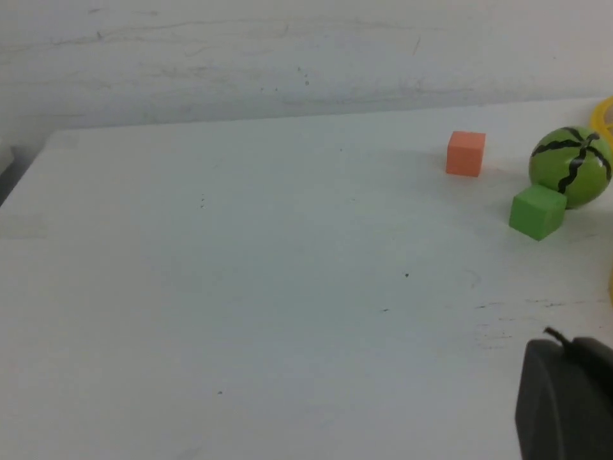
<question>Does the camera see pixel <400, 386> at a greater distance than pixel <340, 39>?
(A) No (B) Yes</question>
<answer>A</answer>
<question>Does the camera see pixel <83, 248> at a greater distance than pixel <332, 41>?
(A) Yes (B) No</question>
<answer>B</answer>
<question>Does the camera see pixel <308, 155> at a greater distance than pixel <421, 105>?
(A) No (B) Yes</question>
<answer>A</answer>
